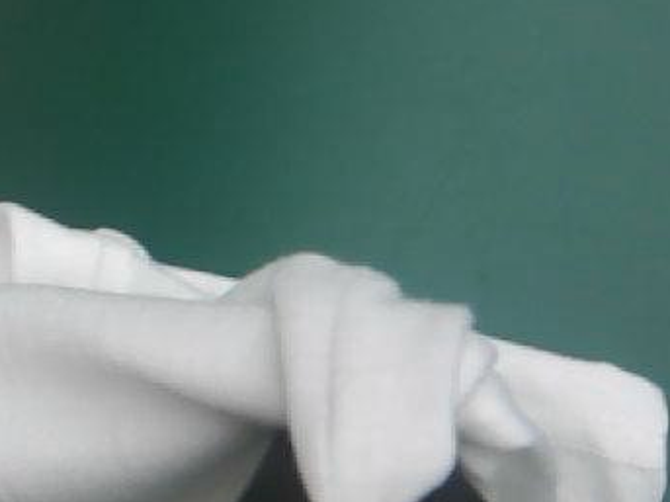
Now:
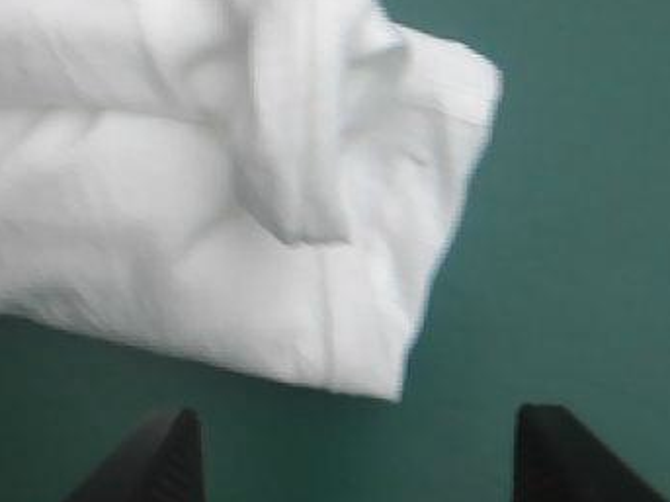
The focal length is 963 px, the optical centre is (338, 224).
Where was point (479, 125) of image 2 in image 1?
[651, 469]
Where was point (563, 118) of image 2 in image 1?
out of view
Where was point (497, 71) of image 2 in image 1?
[662, 394]
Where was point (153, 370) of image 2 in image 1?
out of view
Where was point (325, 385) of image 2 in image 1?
out of view
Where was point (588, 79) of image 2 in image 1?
out of view
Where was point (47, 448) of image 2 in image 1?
out of view
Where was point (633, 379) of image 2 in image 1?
out of view
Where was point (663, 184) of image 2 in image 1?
out of view
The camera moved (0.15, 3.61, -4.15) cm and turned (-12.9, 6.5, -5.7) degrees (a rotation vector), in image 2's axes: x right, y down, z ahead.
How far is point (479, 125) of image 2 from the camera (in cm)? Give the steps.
In image 1: (651, 469)
Lens distortion: small
With the camera's turn undone = (651, 469) rotated by (12.9, -6.5, 5.7) degrees = (512, 266)
Shift in y = 266 - 125 = 141 px
Pixels from centre = 266 - 224 = 42 px
Depth = (focal length * move down - pixels from centre * move ahead) / shift = (963 * 3.61 - 42 * (-4.15)) / 141 = (3476.43 - (-174.3)) / 141 = 3650.73 / 141 = 25.9 cm
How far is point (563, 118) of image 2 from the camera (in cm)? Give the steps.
In image 1: out of view, so can't triangulate
Depth ≈ 27.2 cm
